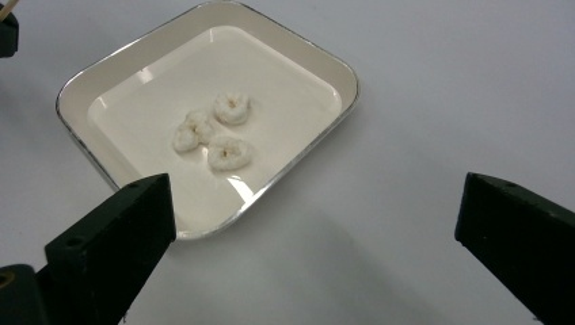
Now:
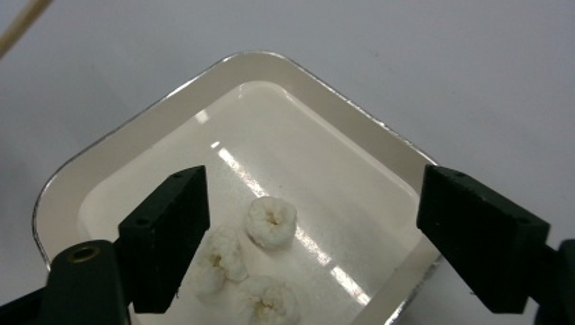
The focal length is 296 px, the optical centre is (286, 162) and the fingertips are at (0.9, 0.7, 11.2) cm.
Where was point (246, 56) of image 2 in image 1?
[214, 4]
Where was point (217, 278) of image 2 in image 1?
[193, 137]
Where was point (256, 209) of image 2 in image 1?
[221, 97]
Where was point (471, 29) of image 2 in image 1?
out of view
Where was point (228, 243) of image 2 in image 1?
[201, 116]
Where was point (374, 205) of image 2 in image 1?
[307, 98]
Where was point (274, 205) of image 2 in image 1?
[234, 94]
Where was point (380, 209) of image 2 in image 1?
[311, 101]
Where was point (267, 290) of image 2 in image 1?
[229, 142]
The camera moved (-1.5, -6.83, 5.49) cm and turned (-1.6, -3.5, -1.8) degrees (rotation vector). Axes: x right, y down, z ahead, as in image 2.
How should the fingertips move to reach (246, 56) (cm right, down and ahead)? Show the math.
Match in image 1: (214, 4)
Lens distortion: small
With the camera's turn undone = (214, 4) rotated by (1.6, 3.5, 1.8) degrees = (237, -7)
Shift in y = -7 - 56 = -63 px
Pixels from centre = -7 - 162 = -169 px
Depth = (focal length · move down - pixels from centre · move ahead) / shift = (296 · (-6.83) - (-169) · 5.49) / (-63) = (-2021.68 - (-927.81)) / (-63) = -1093.87 / (-63) = 17.4 cm
Right of the camera = (x - centre x) · depth / focal length = (246 - 286) · 17.4 / 296 = -2.4 cm
Down from the camera = (y - centre y) · depth / focal length = (56 - 162) · 17.4 / 296 = -6.2 cm
From the fingertips = (right, down, depth) - fingertips = (-2.4, -6.2, 17.4) - (0.9, 0.7, 11.2) = (-3.3, -6.9, 6.2) cm
Between the fingers? no
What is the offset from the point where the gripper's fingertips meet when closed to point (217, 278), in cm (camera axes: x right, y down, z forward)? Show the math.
Match in image 1: (193, 137)
Lens distortion: small
With the camera's turn undone = (193, 137) rotated by (1.6, 3.5, 1.8) degrees = (213, 127)
Shift in y = 127 - 278 = -151 px
Pixels from centre = 127 - 162 = -35 px
Depth = (focal length · move down - pixels from centre · move ahead) / shift = (296 · (-6.83) - (-35) · 5.49) / (-151) = (-2021.68 - (-192.15)) / (-151) = -1829.53 / (-151) = 12.1 cm
Right of the camera = (x - centre x) · depth / focal length = (217 - 286) · 12.1 / 296 = -2.8 cm
Down from the camera = (y - centre y) · depth / focal length = (278 - 162) · 12.1 / 296 = 4.7 cm
From the fingertips = (right, down, depth) - fingertips = (-2.8, 4.7, 12.1) - (0.9, 0.7, 11.2) = (-3.7, 4.0, 0.9) cm
Between the fingers? no
